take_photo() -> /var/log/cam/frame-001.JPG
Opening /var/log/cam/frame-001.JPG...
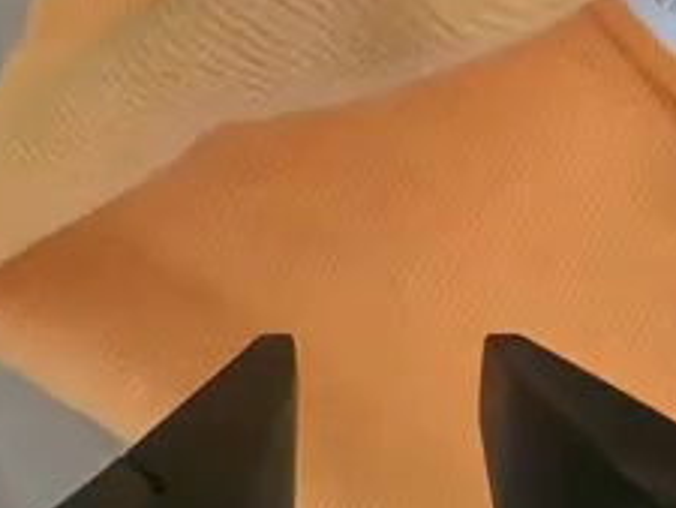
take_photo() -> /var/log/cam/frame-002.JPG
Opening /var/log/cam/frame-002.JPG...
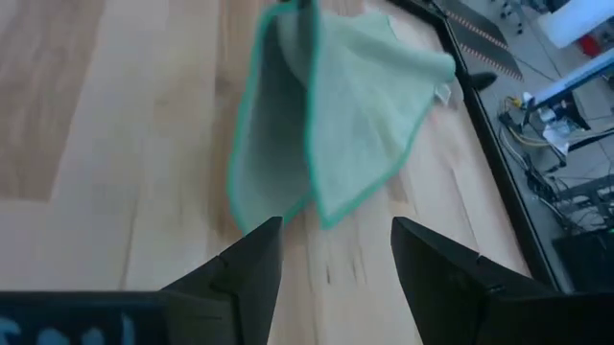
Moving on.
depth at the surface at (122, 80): 22.4 centimetres
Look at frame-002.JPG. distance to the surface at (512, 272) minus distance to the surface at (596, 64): -261.2 centimetres
